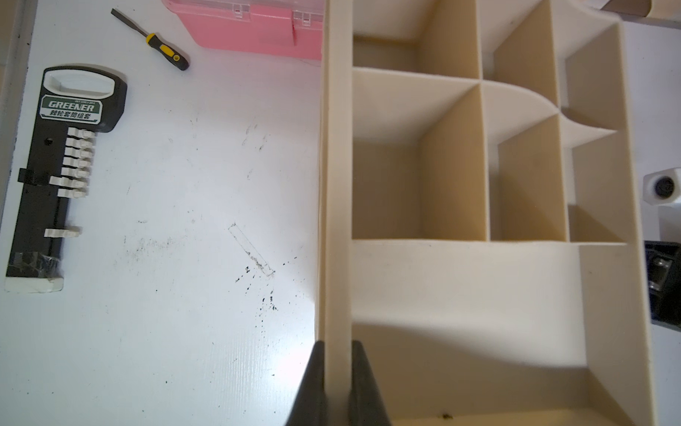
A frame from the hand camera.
What's the distance from my viewpoint to the spot at pixel (70, 210)? Measure in mm. No need to be exact. Answer: 325
Which is nearer to the camera, would you say: the spot at pixel (77, 333) or the spot at pixel (614, 150)? Answer: spot at pixel (614, 150)
So how far away from us is the spot at pixel (187, 123) in this picture? Measure in mm. No need to be exact. Answer: 351
Assess if the spot at pixel (310, 120) is at a larger distance from the camera than the spot at pixel (543, 73). Return a boolean. Answer: true
How far is the spot at pixel (148, 84) from me, looking through this camera? Measure in mm. No need to be exact. Answer: 350
how far away is the spot at pixel (77, 333) from the spot at pixel (187, 123)
Measure in mm. No need to be exact. Answer: 293
